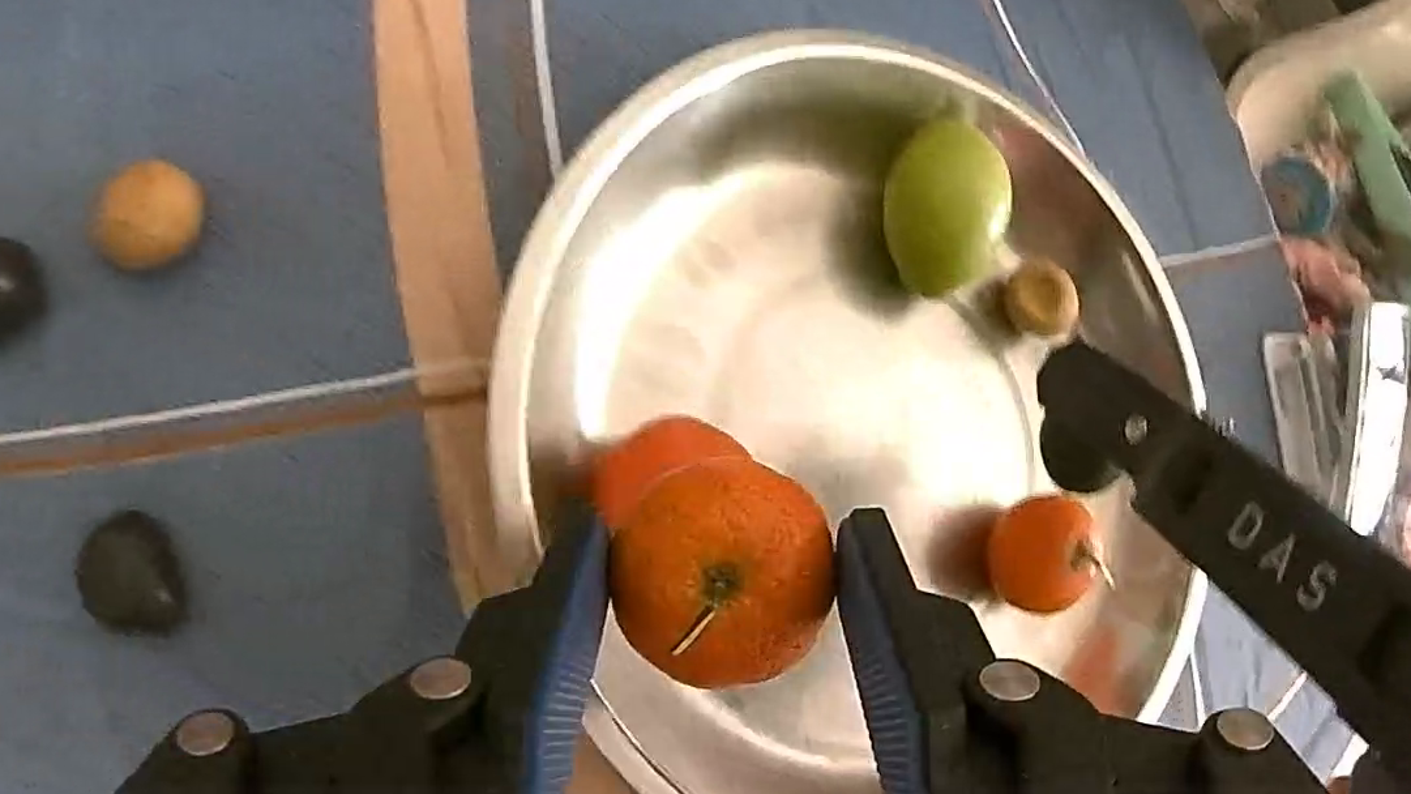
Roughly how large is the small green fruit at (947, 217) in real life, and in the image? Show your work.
True size ≈ 5.2 cm
Edges: (947, 118), (947, 293)
Size in the image = 293 − 118 = 175 px
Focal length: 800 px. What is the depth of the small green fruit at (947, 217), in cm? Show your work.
Distance = focal length × true size / size in the image = 800 × 5.2 / 175 = 23.8 cm
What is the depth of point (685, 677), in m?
0.11
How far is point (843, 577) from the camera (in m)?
0.11
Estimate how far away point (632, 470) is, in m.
0.17
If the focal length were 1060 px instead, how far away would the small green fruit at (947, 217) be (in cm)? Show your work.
Distance = focal length × true size / size in the image = 1060 × 5.2 / 175 = 31.5 cm
